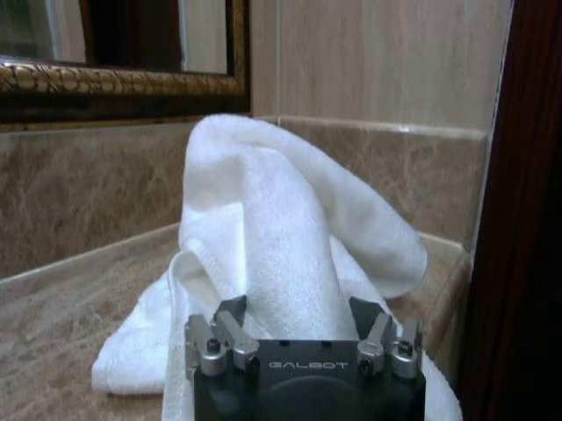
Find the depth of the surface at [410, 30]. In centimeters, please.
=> about 40.4 cm
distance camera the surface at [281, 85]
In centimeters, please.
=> about 55.4 cm
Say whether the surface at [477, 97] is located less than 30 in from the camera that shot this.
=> yes
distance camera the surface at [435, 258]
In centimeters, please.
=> about 36.2 cm
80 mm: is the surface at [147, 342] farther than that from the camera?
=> yes
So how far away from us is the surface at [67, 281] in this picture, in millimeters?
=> about 297 mm
